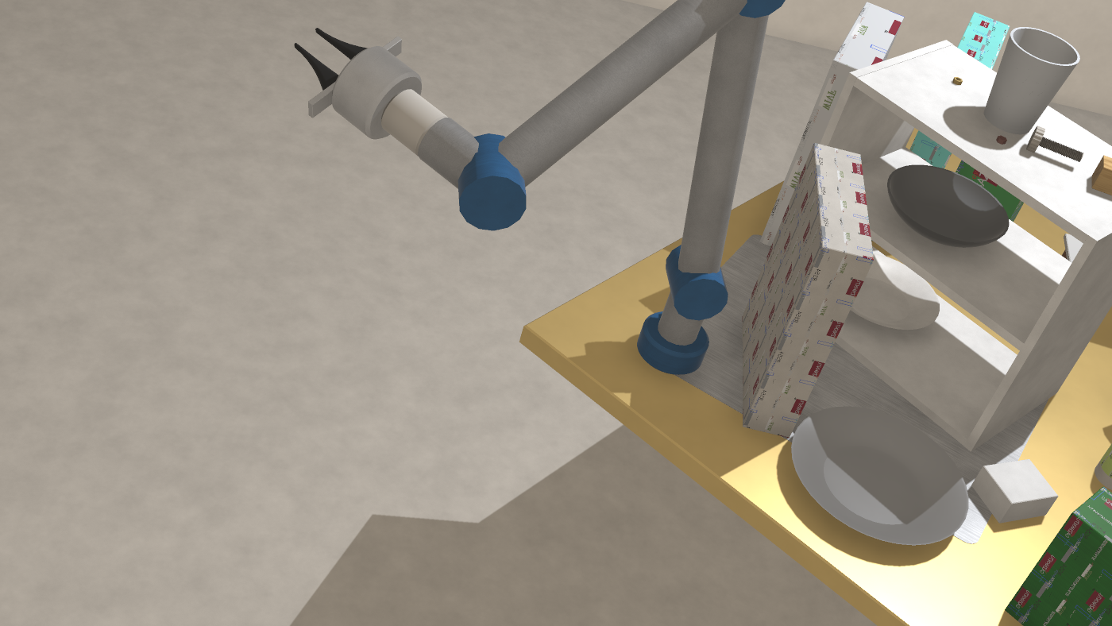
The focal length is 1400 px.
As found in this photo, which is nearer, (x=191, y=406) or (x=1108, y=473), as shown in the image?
(x=1108, y=473)

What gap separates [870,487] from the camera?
1564 mm

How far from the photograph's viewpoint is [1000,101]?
5.179 ft

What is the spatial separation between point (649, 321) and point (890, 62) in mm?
419

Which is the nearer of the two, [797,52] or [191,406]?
[191,406]

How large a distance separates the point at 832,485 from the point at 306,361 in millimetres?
1382

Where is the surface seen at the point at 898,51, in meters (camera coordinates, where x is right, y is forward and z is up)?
(1.021, 4.179, 0.780)

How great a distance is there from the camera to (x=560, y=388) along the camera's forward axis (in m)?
2.791

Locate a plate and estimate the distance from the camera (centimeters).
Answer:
[896,296], 183.6 centimeters

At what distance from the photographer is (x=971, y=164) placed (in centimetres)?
153.7

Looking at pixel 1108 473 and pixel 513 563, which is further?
pixel 513 563

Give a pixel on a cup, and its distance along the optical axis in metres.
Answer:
[1028,79], 1.542 metres

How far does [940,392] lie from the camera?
5.614ft

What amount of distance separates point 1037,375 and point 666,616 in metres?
0.966

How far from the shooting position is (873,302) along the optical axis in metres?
1.815

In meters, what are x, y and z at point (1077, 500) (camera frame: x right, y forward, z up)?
(0.607, 1.634, -0.219)

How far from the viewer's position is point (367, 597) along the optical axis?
2305 mm

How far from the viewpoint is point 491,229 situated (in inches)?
50.31

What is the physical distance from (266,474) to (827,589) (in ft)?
3.369
